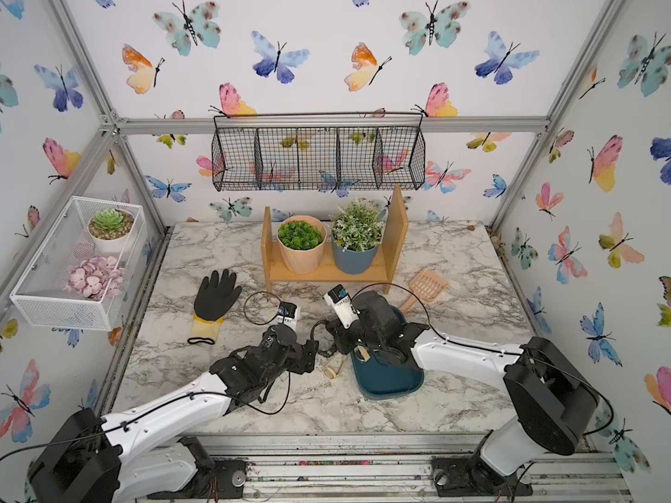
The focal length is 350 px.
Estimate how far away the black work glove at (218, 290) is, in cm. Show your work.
Real span ≈ 12.8 cm
Edge pixels: (196, 295), (239, 285)
Span in pixels = sqrt((239 - 196)^2 + (295 - 285)^2) = 44 px
Depth = focal length * real span / span in pixels = 350 * 12.8 / 44 = 101.8 cm
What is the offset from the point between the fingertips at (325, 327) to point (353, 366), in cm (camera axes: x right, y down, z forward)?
6.9, 9.1, -2.3
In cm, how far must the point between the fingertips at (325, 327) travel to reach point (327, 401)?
18.3
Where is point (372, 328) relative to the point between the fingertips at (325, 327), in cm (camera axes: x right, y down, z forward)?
8.9, -3.1, -17.6
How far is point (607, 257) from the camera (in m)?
0.785
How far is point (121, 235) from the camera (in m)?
0.729
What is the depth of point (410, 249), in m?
1.170
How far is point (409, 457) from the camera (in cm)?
78.1
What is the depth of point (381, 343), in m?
0.669
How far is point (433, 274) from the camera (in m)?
1.106
